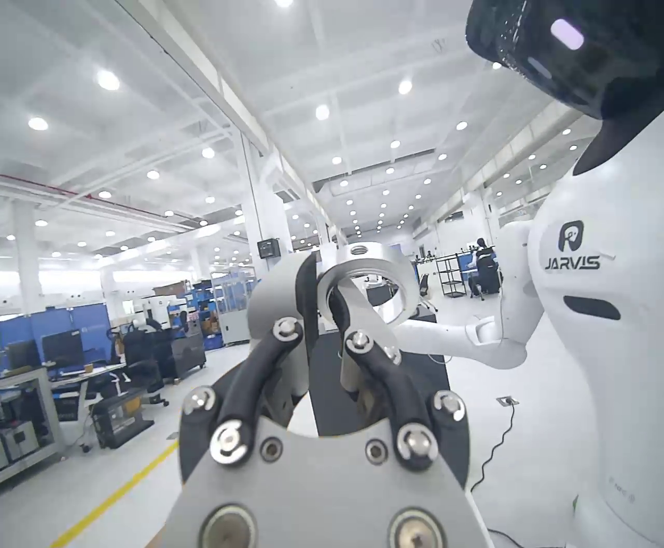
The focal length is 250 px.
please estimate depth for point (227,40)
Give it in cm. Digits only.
286.2
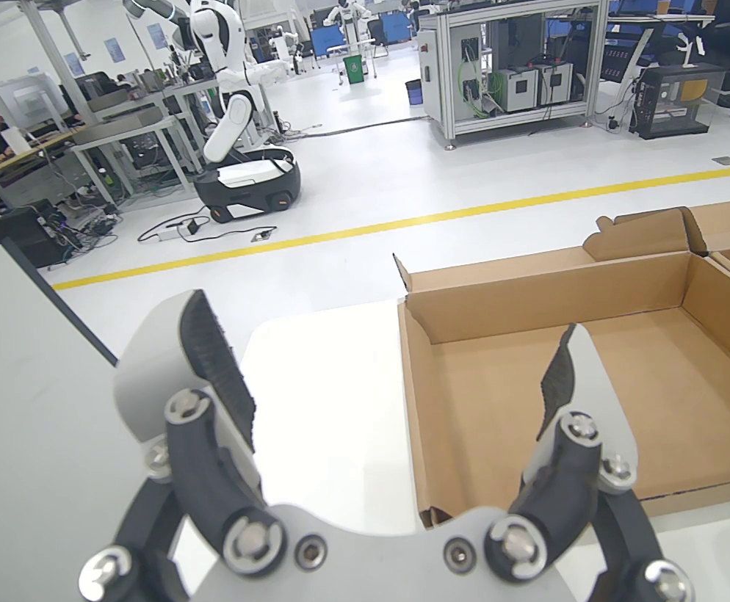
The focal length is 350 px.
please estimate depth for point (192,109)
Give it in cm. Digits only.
332.4
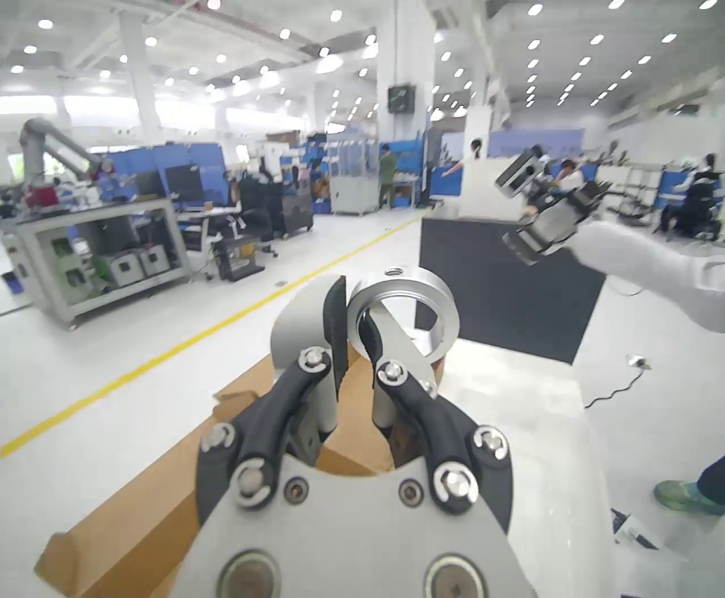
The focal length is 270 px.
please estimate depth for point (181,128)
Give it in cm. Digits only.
561.6
